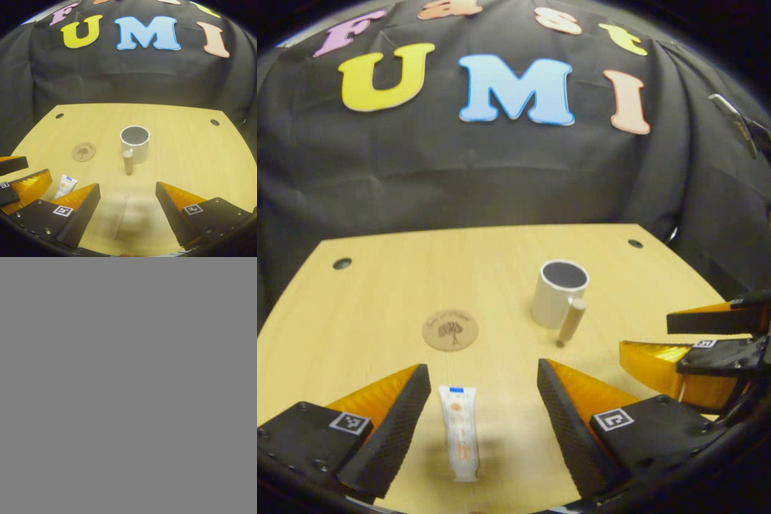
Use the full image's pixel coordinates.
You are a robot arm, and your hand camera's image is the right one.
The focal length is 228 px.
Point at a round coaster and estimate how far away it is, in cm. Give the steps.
Position in the image: (450, 330)
Edges: (422, 330), (478, 330)
Apparent size = 478 - 422 = 56 px
Physical size ≈ 10.7 cm
Depth = focal length · physical size / apparent size = 228 · 10.7 / 56 = 43.6 cm
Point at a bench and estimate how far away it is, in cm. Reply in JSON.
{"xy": [368, 299], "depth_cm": 48.1}
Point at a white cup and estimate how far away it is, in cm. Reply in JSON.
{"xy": [560, 294], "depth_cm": 34.5}
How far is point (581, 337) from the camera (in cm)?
38.3
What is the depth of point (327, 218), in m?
0.789
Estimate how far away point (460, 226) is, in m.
0.916
